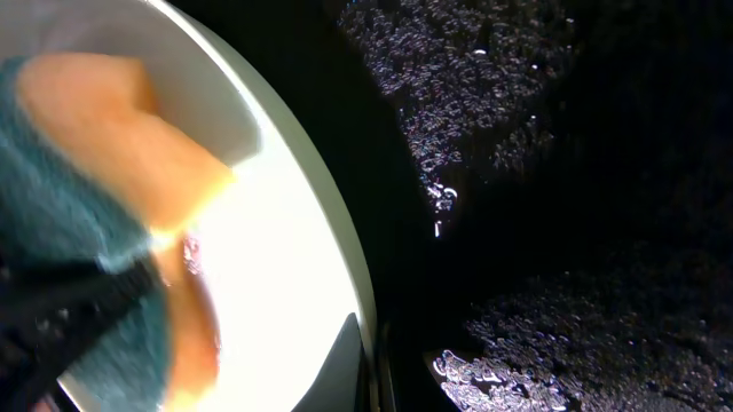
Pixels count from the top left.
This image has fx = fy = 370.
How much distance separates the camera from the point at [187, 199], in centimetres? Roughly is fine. About 10 centimetres.
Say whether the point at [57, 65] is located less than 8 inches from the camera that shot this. Yes
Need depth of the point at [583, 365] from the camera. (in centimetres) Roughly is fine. Estimated at 8 centimetres.
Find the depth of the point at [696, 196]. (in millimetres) That's 62 millimetres.
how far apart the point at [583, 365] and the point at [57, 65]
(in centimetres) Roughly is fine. Looks like 14 centimetres.
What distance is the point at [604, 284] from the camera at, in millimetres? The point at [604, 284] sits about 73 millimetres away.
